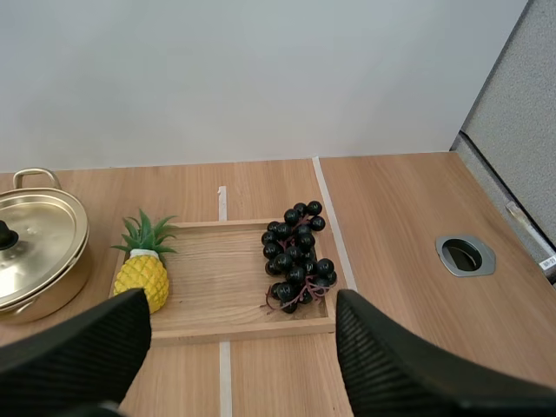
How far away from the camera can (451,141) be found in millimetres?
611

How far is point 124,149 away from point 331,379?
452 mm

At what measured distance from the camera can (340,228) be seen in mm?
500

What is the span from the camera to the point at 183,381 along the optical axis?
357 mm

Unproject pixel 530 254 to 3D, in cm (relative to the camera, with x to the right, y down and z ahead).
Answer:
(35.9, 6.3, 48.1)

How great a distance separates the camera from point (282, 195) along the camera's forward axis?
539 mm

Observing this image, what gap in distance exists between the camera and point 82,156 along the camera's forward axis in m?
0.543

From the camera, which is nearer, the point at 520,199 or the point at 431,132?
the point at 520,199

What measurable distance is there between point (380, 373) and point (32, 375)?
72 millimetres

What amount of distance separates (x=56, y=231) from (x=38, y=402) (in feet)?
1.281

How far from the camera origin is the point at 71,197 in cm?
41.9

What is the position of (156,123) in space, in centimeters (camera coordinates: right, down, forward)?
(-18.9, -13.3, 51.4)

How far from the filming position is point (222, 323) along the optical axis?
0.392 meters

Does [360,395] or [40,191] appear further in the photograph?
[40,191]

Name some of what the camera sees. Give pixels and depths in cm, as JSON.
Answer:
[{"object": "grapes", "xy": [297, 257], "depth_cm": 40.0}]

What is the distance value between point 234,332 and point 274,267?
85mm

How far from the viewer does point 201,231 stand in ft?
1.544

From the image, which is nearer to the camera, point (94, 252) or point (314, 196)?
point (94, 252)
